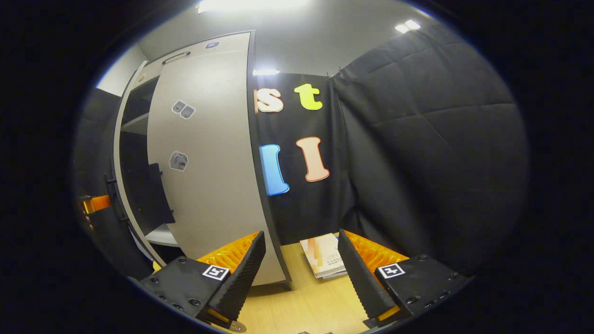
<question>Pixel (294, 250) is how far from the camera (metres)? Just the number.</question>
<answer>0.723</answer>
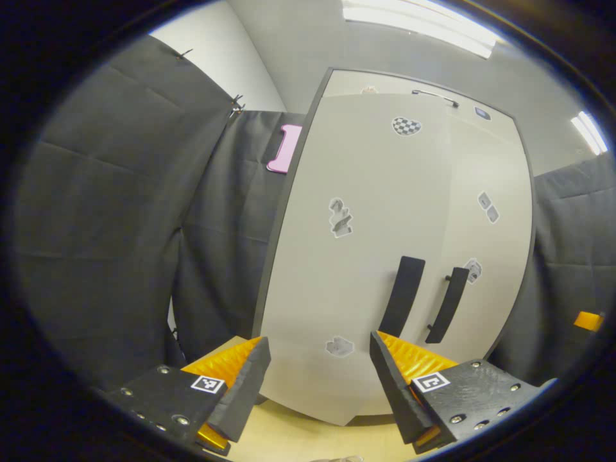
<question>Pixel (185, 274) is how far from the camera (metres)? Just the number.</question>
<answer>0.853</answer>
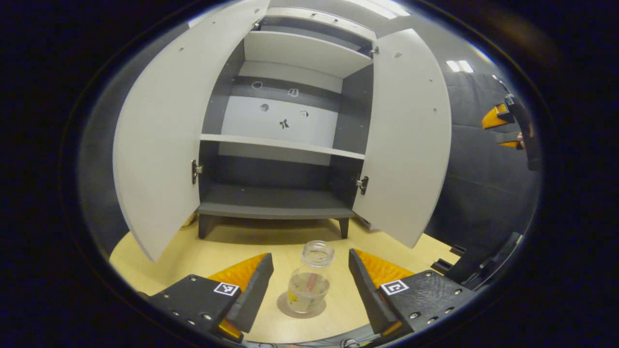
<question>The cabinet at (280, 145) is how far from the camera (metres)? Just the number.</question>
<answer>0.367</answer>
